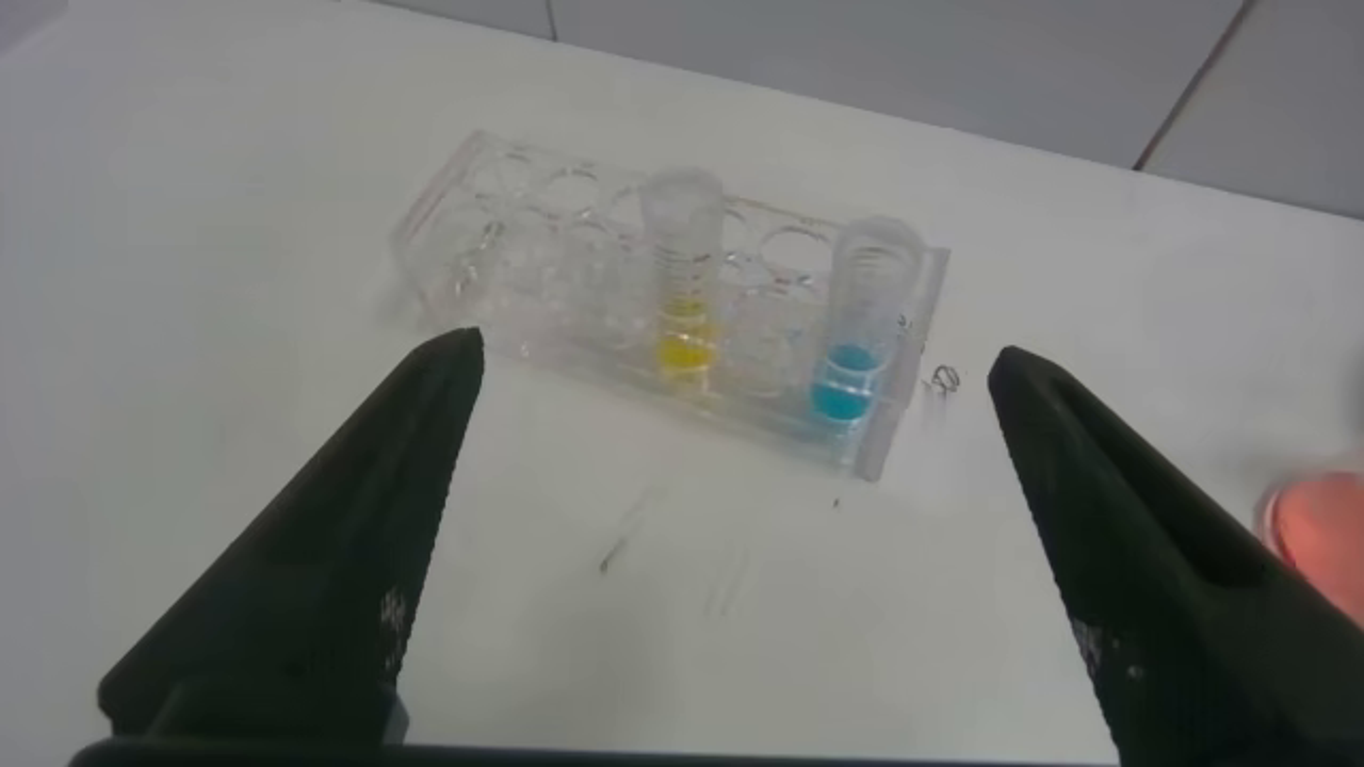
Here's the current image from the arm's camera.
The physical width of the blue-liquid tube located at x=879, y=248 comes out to 3 cm.
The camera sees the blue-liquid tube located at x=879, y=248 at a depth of 24 cm.
